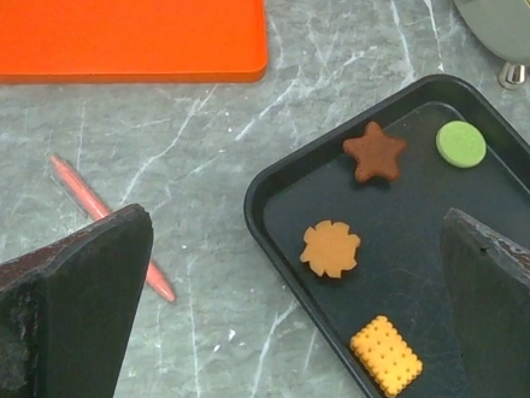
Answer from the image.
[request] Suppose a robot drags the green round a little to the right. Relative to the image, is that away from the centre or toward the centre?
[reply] away from the centre
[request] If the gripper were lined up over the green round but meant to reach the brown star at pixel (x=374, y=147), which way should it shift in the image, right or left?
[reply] left
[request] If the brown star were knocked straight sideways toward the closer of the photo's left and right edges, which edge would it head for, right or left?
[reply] right
